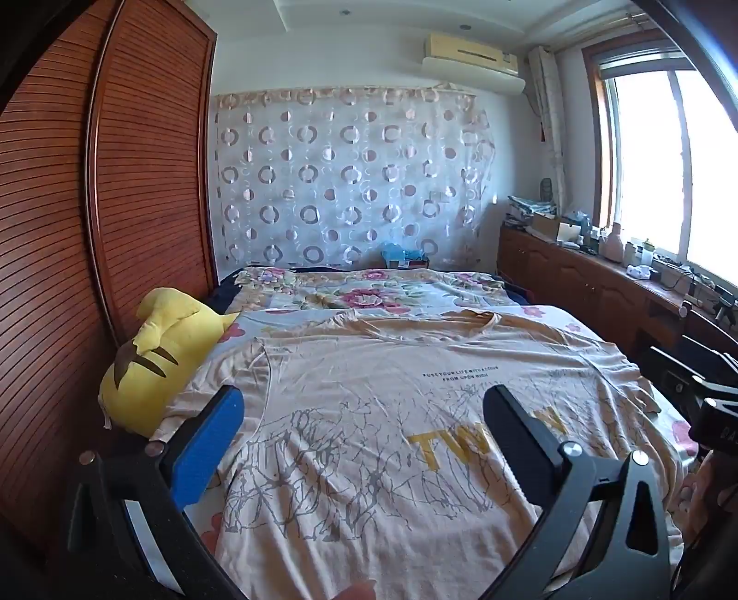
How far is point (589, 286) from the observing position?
1174 mm

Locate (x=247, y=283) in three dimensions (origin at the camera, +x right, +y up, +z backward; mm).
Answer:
(-516, 125, -1222)

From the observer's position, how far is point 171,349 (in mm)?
490

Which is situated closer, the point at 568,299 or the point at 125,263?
the point at 125,263

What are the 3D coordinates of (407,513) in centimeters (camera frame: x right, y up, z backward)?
(3.4, -14.6, -16.6)

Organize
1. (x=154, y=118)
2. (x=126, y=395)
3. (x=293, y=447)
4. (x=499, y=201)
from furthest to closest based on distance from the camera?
1. (x=499, y=201)
2. (x=154, y=118)
3. (x=126, y=395)
4. (x=293, y=447)

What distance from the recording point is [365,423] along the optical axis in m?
0.258

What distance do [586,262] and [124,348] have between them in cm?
189.5

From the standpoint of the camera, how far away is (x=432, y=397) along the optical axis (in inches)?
11.38

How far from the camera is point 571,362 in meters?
0.321

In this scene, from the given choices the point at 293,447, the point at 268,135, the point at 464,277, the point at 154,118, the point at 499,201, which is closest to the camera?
the point at 293,447

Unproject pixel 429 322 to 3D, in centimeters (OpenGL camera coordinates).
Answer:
(10.7, -1.9, -43.7)

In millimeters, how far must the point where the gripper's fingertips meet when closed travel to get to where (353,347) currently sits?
251

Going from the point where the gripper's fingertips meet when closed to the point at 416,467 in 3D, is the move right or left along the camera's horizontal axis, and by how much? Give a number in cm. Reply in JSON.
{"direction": "right", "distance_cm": 4.6}

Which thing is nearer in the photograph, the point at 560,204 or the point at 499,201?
the point at 560,204

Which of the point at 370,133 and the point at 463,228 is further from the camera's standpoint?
the point at 463,228

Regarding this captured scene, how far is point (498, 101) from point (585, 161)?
839 mm

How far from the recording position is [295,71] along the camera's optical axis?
150.6cm

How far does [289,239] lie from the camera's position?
2024mm

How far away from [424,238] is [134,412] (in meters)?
2.059

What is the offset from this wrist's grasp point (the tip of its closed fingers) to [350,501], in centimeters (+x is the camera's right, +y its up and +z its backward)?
(-0.8, -10.7, -4.8)

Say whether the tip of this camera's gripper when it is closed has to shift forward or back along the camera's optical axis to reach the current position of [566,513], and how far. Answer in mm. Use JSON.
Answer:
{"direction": "back", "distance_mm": 95}

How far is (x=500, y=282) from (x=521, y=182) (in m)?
1.206

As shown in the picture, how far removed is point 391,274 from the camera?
148.6 cm

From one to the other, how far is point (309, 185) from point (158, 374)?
5.807 ft

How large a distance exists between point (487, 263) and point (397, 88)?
155.9cm

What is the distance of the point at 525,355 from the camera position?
347mm
